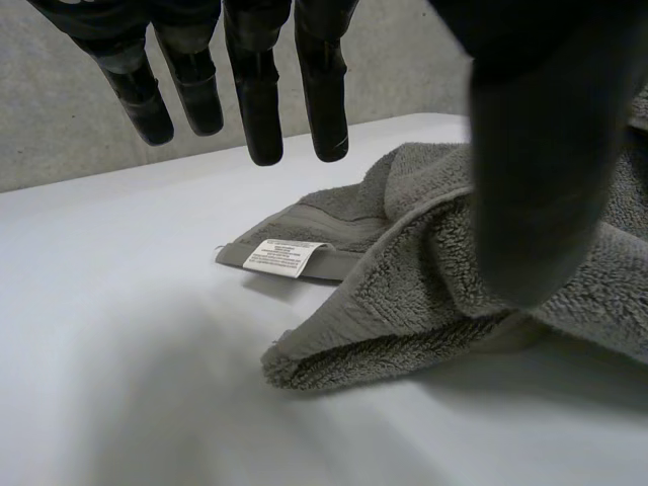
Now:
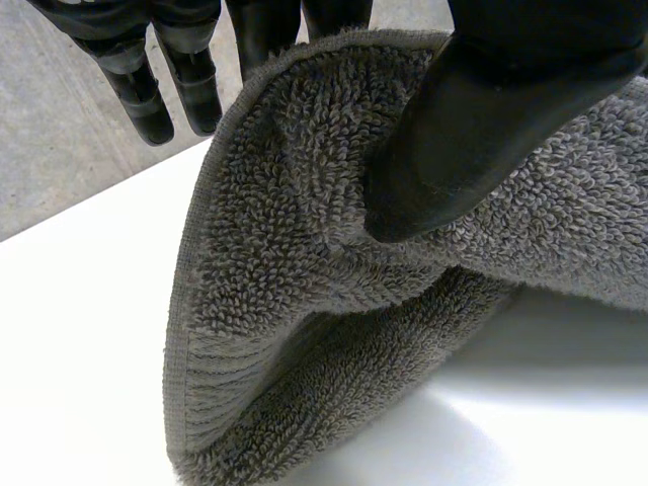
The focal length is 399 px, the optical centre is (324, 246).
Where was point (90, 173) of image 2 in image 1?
[105, 151]
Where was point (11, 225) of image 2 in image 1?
[8, 181]
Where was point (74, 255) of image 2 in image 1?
[58, 231]
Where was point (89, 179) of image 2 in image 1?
[102, 156]
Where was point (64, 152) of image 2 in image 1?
[85, 123]
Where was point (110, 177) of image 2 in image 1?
[124, 160]
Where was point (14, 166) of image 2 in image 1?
[30, 124]
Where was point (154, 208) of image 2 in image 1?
[156, 203]
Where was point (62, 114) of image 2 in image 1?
[94, 87]
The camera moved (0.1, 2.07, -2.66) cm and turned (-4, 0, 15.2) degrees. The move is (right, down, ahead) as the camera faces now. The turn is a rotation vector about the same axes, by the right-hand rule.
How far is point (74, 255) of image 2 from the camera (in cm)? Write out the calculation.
In image 1: (58, 231)
Lens distortion: small
Corrected for the turn = (58, 231) rotated by (4, 0, -15.2) degrees = (60, 274)
Shift in y = 274 - 255 = 19 px
Pixels from centre = 274 - 246 = 28 px
Depth = (focal length * move down - pixels from centre * move ahead) / shift = (399 * 2.07 - 28 * (-2.66)) / 19 = (825.93 - (-74.48)) / 19 = 900.41 / 19 = 47.4 cm
